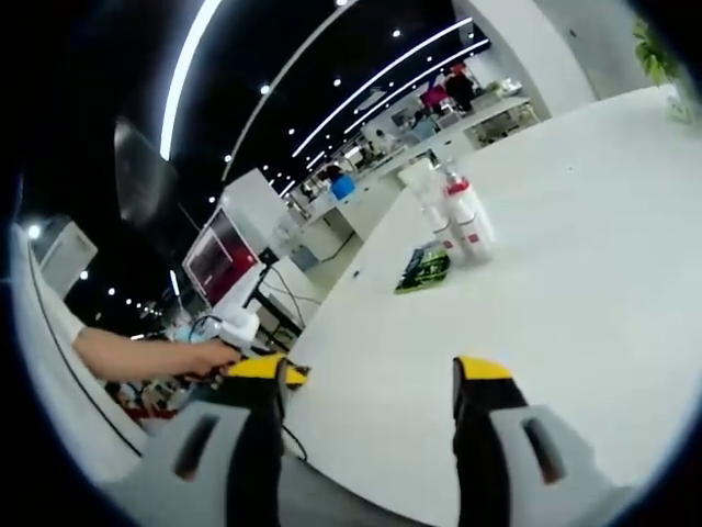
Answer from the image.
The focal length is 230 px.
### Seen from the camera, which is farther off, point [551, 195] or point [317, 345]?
Point [317, 345] is further away.

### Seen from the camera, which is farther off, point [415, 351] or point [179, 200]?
Point [179, 200] is further away.

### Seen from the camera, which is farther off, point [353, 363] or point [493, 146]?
Point [493, 146] is further away.

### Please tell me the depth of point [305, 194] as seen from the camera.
Depth: 5065 millimetres.

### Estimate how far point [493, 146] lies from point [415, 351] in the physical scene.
I'd say 934 millimetres.

